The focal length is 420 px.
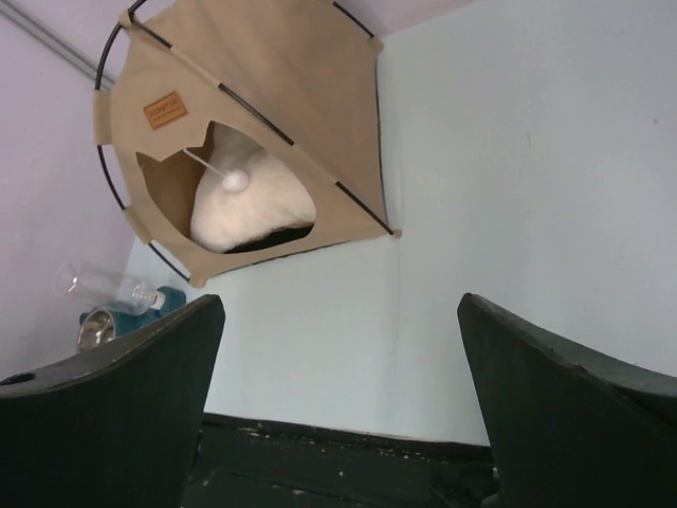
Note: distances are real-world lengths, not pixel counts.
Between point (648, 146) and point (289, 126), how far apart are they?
424mm

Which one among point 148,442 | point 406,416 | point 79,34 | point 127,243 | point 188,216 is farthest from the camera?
point 127,243

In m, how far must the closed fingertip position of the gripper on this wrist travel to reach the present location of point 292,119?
0.406

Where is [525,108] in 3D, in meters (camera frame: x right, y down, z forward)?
(0.255, -0.207, 0.574)

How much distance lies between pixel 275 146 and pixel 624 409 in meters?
0.485

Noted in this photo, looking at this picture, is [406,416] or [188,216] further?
[188,216]

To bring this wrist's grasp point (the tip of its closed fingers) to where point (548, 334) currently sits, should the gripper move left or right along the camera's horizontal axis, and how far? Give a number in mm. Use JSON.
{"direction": "right", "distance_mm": 52}

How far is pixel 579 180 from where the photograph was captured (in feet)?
1.654

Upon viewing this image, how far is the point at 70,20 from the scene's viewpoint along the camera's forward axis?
0.834 meters

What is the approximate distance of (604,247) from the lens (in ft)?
1.525

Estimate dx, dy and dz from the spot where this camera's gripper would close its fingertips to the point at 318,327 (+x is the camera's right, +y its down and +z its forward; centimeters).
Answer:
(-3.5, 8.9, 46.9)

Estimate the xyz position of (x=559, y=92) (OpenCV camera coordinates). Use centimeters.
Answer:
(29.4, -22.3, 55.7)

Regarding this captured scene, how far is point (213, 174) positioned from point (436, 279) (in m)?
0.397

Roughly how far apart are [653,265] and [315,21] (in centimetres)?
54.4

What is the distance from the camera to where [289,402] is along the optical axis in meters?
0.599

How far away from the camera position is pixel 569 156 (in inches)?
20.49

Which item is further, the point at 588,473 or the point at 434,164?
the point at 434,164

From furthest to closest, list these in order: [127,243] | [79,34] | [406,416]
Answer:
[127,243] → [79,34] → [406,416]

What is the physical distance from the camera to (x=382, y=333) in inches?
22.24

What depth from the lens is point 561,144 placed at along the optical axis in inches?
20.92

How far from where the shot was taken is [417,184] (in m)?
0.620

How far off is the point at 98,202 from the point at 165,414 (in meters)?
1.012

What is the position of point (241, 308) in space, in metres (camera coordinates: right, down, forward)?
(-0.174, 0.089, 0.709)

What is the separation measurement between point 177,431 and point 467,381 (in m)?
0.438

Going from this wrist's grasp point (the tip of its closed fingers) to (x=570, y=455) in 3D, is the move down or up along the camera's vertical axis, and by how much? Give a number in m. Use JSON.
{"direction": "down", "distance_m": 0.021}

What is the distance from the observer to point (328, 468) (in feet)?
1.750

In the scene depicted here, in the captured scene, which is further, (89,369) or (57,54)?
(57,54)
